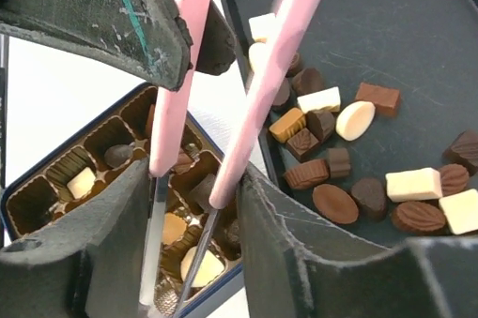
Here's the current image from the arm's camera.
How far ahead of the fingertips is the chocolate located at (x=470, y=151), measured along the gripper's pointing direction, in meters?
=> 0.095 meters.
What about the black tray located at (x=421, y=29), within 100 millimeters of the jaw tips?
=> No.
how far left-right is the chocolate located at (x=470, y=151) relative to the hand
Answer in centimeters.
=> Right: 21.1 centimeters.
